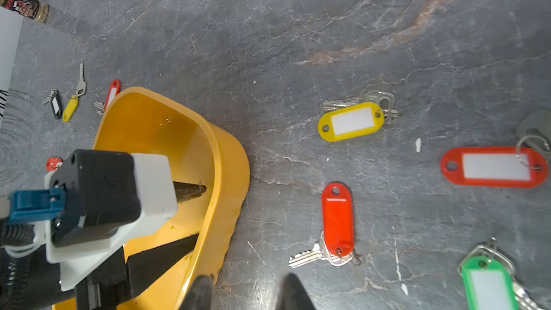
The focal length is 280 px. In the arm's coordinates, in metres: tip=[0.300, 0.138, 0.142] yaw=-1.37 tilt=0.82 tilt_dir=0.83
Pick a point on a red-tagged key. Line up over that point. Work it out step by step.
Red-tagged key: pixel (337, 199)
Spot straight below the gripper: (343, 224)
Offset right in the image ~ -0.004 m
Offset up in the image ~ 0.017 m
Image right, in the arm's axes = (cos(yaw), sin(yaw)) = (cos(-1.37), sin(-1.37)) = (0.199, -0.980)
Image up, in the arm's axes = (-sin(yaw), cos(yaw)) = (0.980, 0.199)
Move = offset right * image right + offset up * image up = -0.004 * (0.199, -0.980) + 0.017 * (0.980, 0.199) = (0.016, 0.007) m
Goal = tip + move = (0.300, 0.138) + (0.016, 0.007) = (0.316, 0.145) m
Length of the move = sqrt(0.016**2 + 0.007**2) = 0.017 m
Lined up to begin with (within 0.02 m)? 0.017 < 0.02, so yes
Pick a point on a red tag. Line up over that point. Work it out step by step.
Red tag: pixel (474, 167)
Spot straight below the gripper: (343, 224)
Offset right in the image ~ 0.081 m
Offset up in the image ~ 0.040 m
Image right, in the arm's axes = (cos(yaw), sin(yaw)) = (cos(-1.37), sin(-1.37)) = (0.199, -0.980)
Image up, in the arm's axes = (-sin(yaw), cos(yaw)) = (0.980, 0.199)
Move = offset right * image right + offset up * image up = 0.081 * (0.199, -0.980) + 0.040 * (0.980, 0.199) = (0.055, -0.071) m
Goal = tip + move = (0.300, 0.138) + (0.055, -0.071) = (0.355, 0.067) m
Length of the move = sqrt(0.055**2 + (-0.071)**2) = 0.090 m
Lined up to begin with (within 0.02 m)? 0.090 >= 0.02, so no
